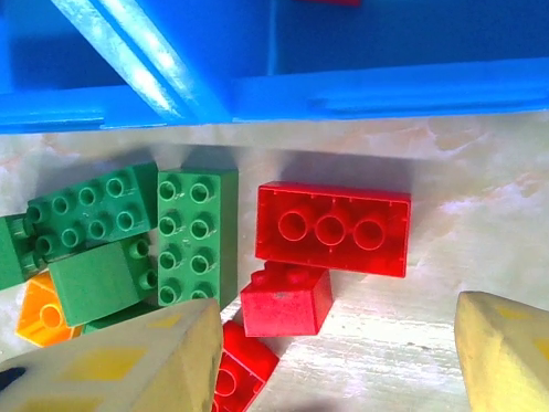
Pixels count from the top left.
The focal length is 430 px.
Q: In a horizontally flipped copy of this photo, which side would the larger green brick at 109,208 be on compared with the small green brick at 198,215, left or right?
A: Right.
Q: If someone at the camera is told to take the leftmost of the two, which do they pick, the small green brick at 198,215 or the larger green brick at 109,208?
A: The larger green brick.
